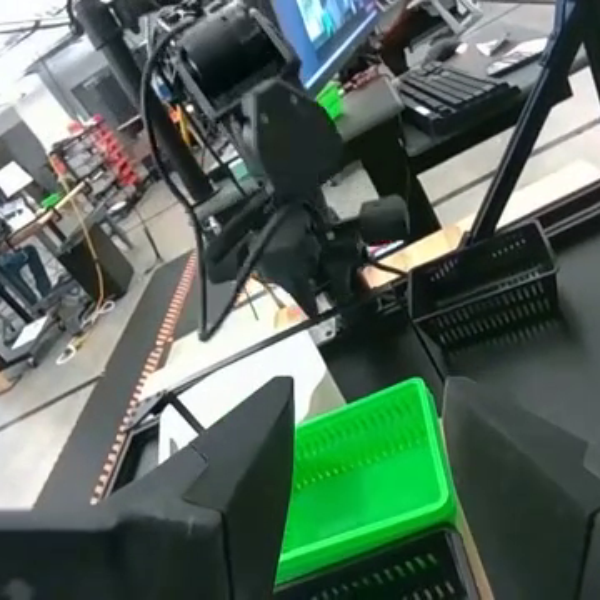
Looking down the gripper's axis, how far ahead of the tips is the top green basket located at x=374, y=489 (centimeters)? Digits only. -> 22.9
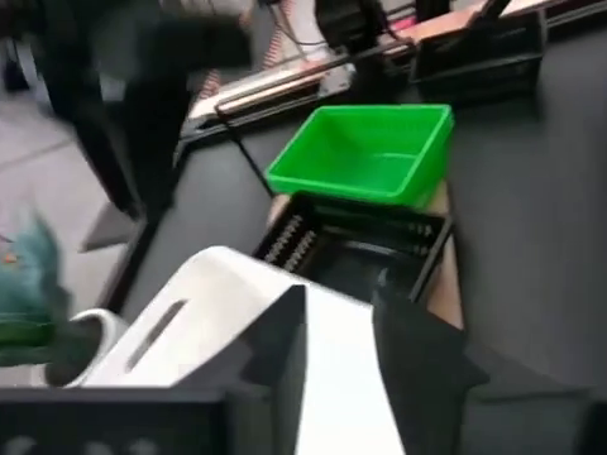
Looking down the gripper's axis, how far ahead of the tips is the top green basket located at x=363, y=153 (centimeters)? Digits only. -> 36.8
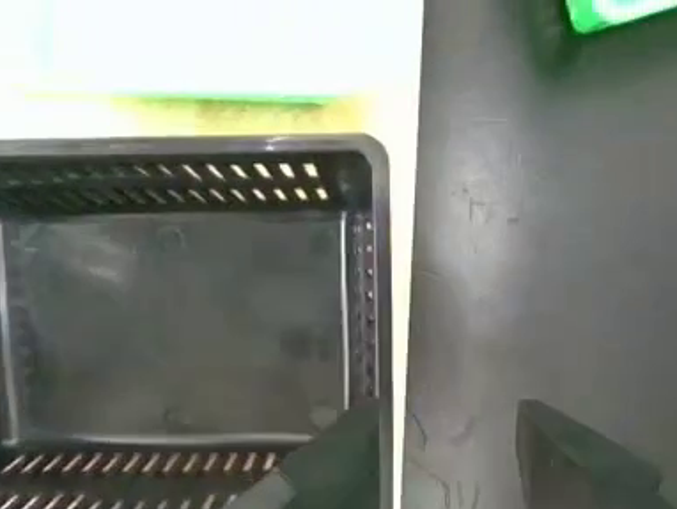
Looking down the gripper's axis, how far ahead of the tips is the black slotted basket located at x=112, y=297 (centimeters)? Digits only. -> 11.9
